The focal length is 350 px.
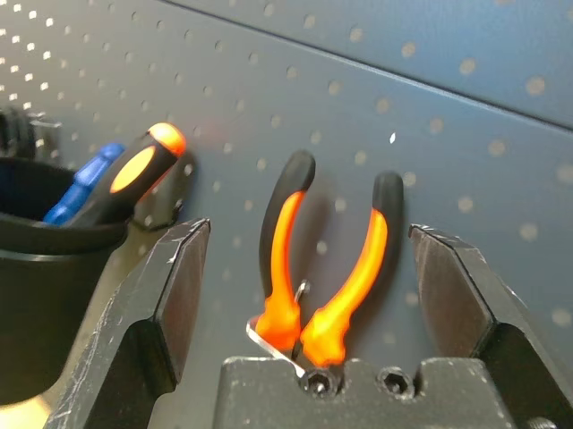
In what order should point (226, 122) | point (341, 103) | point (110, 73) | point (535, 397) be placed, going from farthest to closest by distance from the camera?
point (110, 73) > point (226, 122) > point (341, 103) > point (535, 397)

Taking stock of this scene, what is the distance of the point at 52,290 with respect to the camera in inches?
6.96

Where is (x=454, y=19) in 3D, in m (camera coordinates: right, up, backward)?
(0.070, 0.077, -0.141)

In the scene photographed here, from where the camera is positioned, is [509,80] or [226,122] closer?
[509,80]

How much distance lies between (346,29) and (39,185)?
0.20 m

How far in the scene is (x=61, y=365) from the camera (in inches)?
8.24

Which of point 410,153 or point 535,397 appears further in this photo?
point 410,153

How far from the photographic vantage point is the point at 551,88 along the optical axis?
0.13 meters

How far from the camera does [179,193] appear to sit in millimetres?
237

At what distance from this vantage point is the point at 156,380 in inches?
3.33

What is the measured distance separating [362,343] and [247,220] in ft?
0.30

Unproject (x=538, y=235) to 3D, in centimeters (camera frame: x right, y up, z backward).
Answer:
(10.1, -0.9, -13.7)

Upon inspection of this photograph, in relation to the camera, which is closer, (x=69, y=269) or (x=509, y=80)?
(x=509, y=80)

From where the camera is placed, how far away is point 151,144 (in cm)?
19.8

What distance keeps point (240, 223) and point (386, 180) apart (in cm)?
9.2

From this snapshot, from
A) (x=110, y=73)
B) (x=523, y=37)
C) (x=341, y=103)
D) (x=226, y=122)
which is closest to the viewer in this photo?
(x=523, y=37)

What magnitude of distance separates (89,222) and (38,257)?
38mm

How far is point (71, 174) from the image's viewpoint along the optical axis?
0.22 m

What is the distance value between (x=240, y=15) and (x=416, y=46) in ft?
0.32

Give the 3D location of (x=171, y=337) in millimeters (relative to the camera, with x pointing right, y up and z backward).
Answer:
(-26, -30, -85)

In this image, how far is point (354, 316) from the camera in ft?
0.60

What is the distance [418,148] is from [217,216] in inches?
4.88

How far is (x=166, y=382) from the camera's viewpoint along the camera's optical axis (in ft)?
0.28
